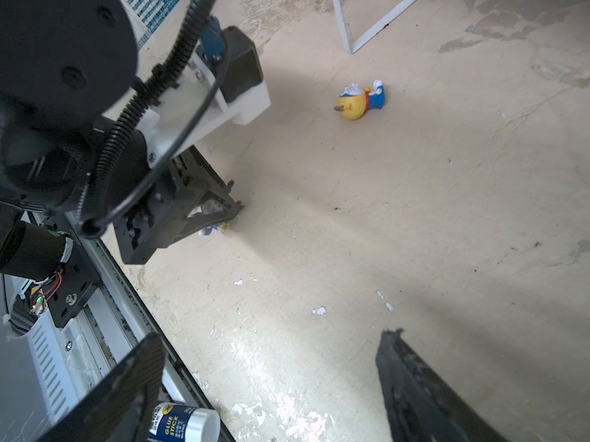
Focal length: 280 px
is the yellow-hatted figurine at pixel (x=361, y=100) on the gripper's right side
yes
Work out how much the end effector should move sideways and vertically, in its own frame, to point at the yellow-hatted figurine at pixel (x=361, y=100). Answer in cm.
right 8.8 and up 4.6
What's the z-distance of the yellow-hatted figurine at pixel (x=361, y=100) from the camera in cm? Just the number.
25.5
